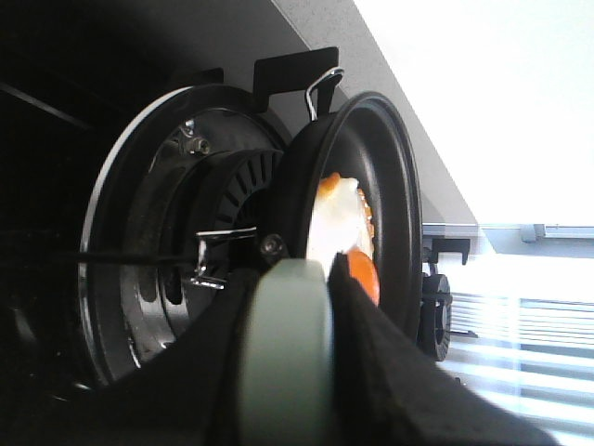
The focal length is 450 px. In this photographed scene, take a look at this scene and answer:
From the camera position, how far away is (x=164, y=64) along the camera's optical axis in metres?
0.22

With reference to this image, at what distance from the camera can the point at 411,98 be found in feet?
1.96

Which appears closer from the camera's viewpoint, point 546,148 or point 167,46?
point 167,46

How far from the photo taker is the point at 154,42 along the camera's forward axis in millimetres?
216

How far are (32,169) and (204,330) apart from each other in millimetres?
113

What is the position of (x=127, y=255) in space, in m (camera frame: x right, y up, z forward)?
(-0.053, -0.017, 0.142)

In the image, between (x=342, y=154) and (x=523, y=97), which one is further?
(x=523, y=97)

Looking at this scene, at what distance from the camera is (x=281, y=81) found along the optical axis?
0.24 metres

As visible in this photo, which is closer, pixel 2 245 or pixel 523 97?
pixel 2 245

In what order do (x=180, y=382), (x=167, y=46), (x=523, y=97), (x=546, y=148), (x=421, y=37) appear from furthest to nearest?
(x=546, y=148)
(x=523, y=97)
(x=421, y=37)
(x=167, y=46)
(x=180, y=382)

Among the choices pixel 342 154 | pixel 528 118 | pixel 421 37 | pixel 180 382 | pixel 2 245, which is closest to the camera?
pixel 180 382

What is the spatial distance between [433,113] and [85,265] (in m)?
0.56

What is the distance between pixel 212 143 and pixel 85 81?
0.215 feet

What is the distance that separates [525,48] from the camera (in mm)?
466

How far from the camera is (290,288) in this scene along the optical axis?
0.335 feet

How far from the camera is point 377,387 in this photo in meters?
0.07

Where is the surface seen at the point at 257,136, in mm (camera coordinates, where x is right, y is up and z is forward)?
(-23, 38, 260)

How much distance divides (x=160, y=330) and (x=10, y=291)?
0.06 metres

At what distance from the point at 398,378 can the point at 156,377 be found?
0.04 meters

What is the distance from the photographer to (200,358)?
0.07 metres

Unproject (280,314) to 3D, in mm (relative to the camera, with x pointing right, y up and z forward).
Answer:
(-4, -24, 96)

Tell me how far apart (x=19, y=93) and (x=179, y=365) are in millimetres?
132

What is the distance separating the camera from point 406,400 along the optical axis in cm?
6.6
